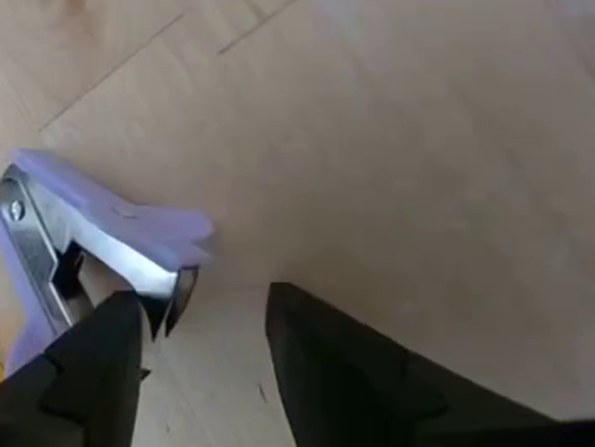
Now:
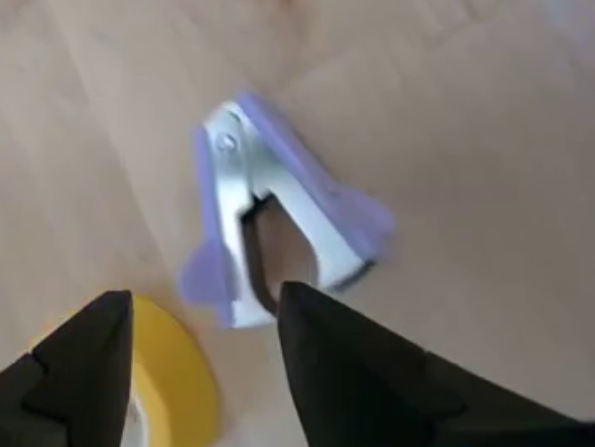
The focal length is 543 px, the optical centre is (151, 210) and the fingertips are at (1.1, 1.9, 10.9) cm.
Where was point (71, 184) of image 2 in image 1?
out of view
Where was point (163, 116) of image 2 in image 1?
out of view
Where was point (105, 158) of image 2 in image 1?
out of view
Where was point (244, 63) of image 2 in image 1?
[37, 71]
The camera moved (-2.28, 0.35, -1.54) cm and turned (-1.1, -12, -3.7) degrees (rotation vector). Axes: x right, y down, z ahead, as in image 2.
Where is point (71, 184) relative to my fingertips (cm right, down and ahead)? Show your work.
Same point in image 1: out of view, so can't triangulate
Depth by eye ≈ 20.3 cm
Right of the camera = (x - centre x) × depth / focal length = (71 - 151) × 20.3 / 543 = -3.0 cm
Down from the camera = (y - centre y) × depth / focal length = (184 - 210) × 20.3 / 543 = -1.0 cm
Offset = (right, down, depth) - fingertips = (-3.0, -1.0, 20.3) - (1.1, 1.9, 10.9) = (-4.1, -2.9, 9.4) cm
Would closing now pinch that exact spot? no
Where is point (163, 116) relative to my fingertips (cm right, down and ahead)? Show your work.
Same point in image 1: out of view, so can't triangulate
Depth by eye ≈ 16.8 cm
Right of the camera = (x - centre x) × depth / focal length = (163 - 151) × 16.8 / 543 = 0.4 cm
Down from the camera = (y - centre y) × depth / focal length = (116 - 210) × 16.8 / 543 = -2.9 cm
Offset = (right, down, depth) - fingertips = (0.4, -2.9, 16.8) - (1.1, 1.9, 10.9) = (-0.7, -4.8, 5.9) cm
Would closing now pinch that exact spot? no
